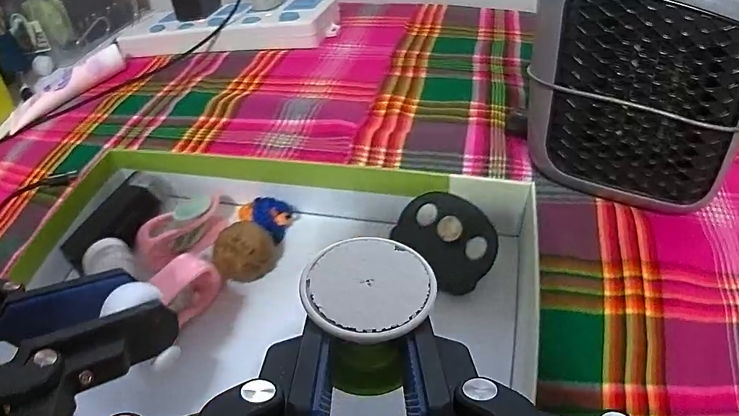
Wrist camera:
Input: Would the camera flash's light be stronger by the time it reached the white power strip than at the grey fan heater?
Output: no
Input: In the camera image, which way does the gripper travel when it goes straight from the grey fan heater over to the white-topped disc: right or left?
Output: left
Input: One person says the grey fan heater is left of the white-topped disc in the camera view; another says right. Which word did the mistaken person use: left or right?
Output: left
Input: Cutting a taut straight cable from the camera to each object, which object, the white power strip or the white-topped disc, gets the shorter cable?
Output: the white-topped disc
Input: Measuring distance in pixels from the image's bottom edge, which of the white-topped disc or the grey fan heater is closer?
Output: the white-topped disc
